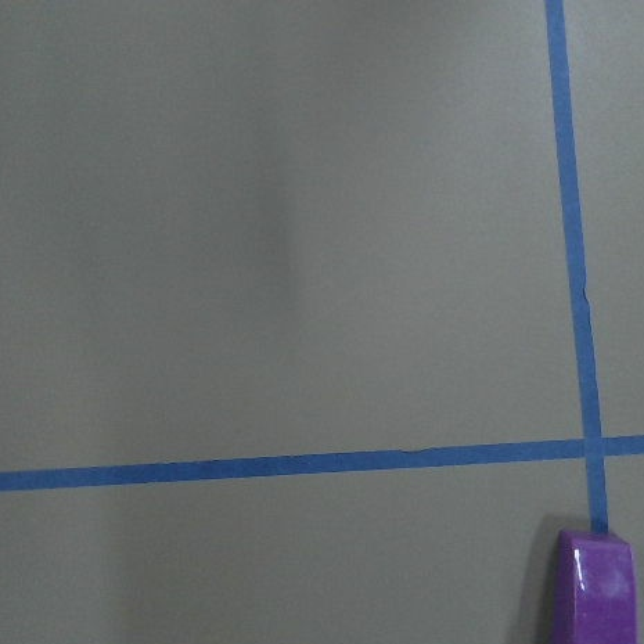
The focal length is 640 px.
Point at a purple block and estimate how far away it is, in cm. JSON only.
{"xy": [596, 594], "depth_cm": 31.2}
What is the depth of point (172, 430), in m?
0.34
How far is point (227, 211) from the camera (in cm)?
34.8
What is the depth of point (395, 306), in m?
0.35
